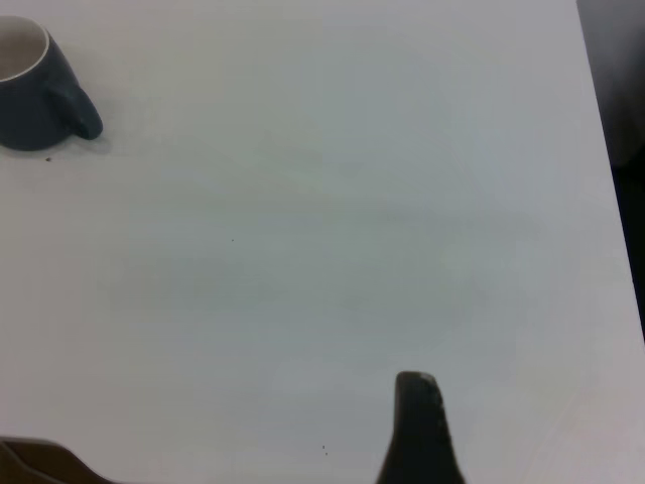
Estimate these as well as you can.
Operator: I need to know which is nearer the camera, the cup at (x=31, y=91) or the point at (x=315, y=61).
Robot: cup at (x=31, y=91)
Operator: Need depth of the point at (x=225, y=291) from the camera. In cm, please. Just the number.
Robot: 49.6
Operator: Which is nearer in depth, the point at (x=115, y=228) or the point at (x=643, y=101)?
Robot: point at (x=115, y=228)
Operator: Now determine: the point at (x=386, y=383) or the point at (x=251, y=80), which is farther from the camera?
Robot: point at (x=251, y=80)
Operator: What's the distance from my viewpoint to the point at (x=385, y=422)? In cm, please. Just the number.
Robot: 45.2
